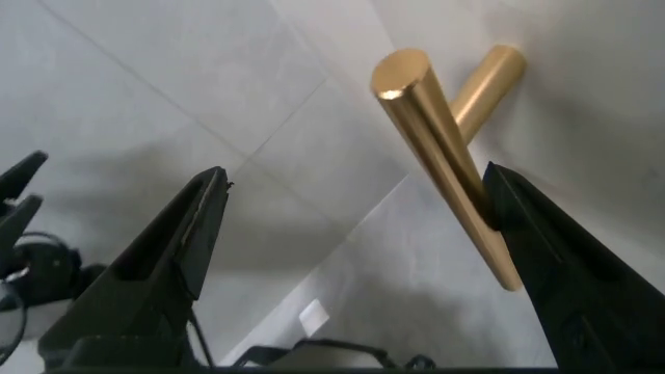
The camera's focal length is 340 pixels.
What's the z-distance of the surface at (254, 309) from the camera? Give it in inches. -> roughly 36.6 in
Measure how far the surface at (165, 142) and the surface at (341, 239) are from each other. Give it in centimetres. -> roughly 52.2 cm
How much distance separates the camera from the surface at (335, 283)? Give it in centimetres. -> roughly 91.9 cm
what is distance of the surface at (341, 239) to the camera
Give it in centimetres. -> roughly 93.0 cm
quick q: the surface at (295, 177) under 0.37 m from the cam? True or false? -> false
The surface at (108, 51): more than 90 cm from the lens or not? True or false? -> false
